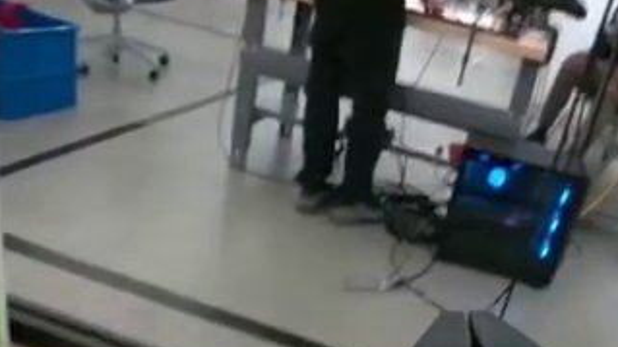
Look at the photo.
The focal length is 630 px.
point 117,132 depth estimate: 2.99 m.
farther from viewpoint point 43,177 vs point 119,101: Point 119,101.
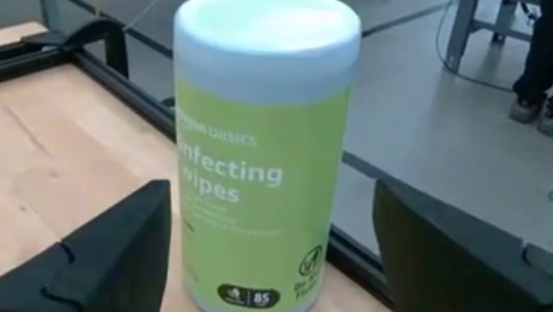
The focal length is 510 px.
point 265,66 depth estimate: 0.24 m.
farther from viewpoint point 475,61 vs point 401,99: Point 475,61.
